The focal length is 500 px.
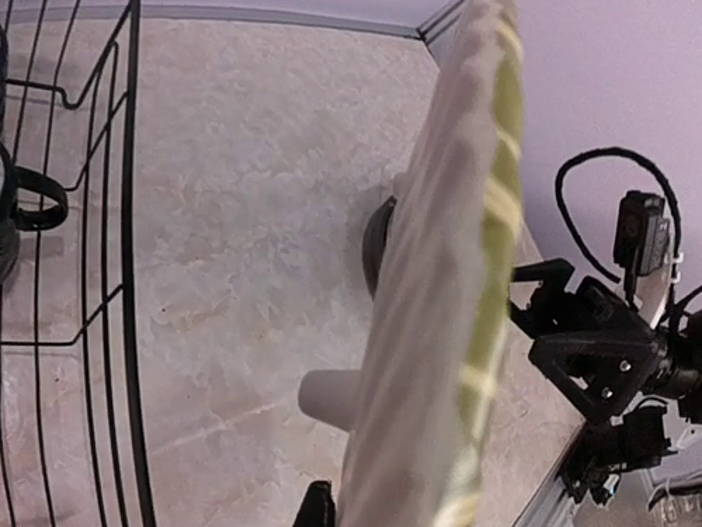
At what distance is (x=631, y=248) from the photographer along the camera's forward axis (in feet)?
0.969

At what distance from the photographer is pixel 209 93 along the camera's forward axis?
1.577ft

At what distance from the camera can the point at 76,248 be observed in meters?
0.341

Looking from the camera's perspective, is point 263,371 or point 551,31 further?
point 551,31

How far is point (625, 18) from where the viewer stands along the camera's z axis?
2.142 ft

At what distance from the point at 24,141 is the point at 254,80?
271 mm

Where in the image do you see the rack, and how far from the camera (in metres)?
[125,264], 0.211 metres

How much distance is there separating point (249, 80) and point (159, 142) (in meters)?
0.151

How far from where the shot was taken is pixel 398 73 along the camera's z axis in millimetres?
731

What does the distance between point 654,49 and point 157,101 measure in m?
0.723

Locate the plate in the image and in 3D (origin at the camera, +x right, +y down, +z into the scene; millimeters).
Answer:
(448, 337), at (14, 10, 68)

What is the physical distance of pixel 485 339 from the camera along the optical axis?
0.224 feet

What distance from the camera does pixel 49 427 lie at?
283 mm

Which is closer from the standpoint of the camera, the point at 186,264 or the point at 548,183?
the point at 186,264

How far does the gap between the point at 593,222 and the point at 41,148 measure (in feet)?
2.652

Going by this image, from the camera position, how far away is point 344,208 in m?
0.540

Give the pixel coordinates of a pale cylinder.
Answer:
[332, 397]

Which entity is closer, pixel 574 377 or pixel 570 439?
pixel 574 377

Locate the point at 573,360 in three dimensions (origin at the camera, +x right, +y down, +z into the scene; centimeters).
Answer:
(14.8, 6.5, 30.4)

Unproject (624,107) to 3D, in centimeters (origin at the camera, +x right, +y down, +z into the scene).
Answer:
(44.8, -25.2, 70.1)
